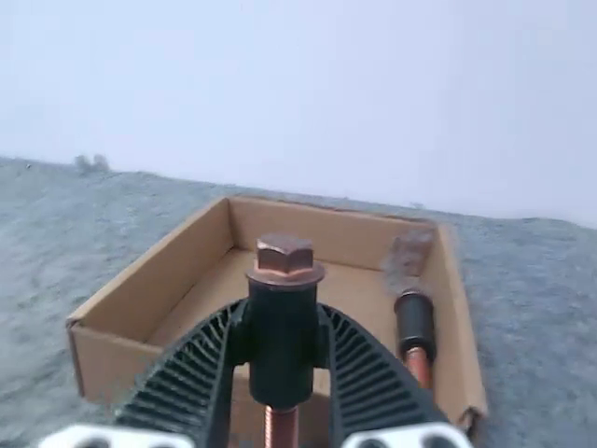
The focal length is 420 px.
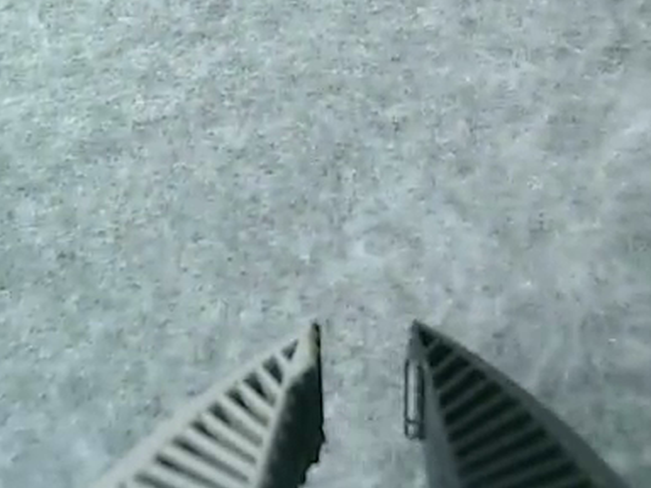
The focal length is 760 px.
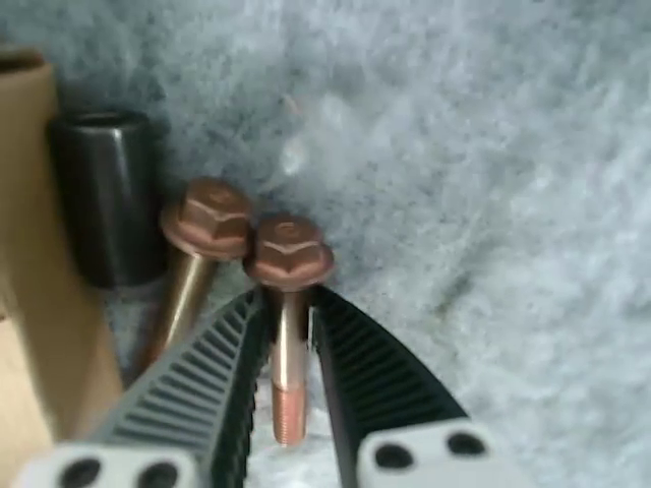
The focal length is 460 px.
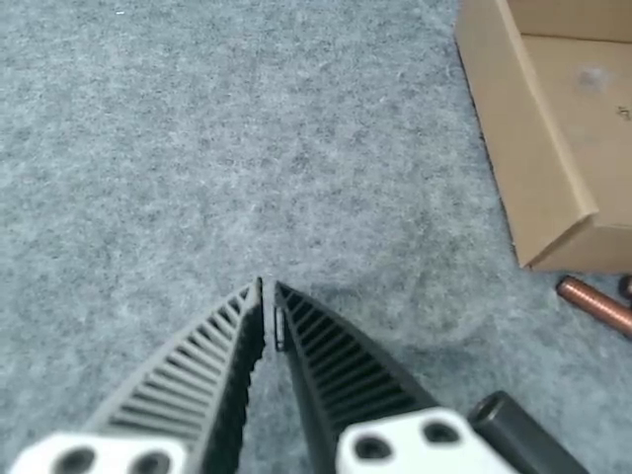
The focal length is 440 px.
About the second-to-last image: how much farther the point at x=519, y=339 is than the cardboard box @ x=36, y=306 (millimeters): 46
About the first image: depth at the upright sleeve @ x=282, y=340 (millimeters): 112
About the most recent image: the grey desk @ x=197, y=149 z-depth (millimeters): 213
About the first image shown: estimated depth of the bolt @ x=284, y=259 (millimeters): 108
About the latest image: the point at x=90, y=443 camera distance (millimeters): 70
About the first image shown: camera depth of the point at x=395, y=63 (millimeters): 364
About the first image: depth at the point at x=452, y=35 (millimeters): 345
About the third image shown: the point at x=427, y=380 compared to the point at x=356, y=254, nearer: point at x=427, y=380
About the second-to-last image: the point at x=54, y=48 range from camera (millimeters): 100
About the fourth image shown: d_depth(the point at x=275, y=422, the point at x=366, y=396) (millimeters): 65
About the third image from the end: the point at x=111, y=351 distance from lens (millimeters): 185
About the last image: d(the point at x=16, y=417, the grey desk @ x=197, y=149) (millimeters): 129
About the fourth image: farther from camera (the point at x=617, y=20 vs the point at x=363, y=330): point at x=617, y=20
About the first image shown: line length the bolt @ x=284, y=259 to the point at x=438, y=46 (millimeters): 311
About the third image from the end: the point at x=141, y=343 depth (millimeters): 184
